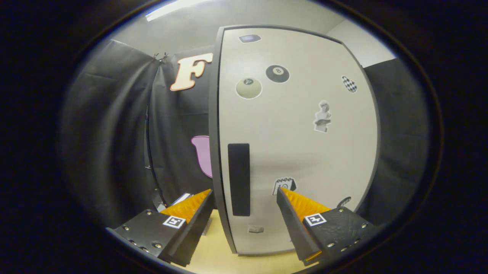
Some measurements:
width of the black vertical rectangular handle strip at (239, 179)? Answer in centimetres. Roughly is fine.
3cm, roughly.

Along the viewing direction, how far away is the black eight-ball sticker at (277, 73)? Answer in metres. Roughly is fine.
0.18m, roughly.

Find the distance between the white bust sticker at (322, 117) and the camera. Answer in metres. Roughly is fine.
Around 0.18m.

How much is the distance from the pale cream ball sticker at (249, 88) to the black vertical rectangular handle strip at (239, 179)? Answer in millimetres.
I'd say 169mm.

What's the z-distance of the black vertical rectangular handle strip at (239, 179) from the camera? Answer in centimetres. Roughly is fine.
Maybe 19cm.

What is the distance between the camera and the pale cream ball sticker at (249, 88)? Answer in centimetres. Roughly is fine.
Somewhere near 19cm.

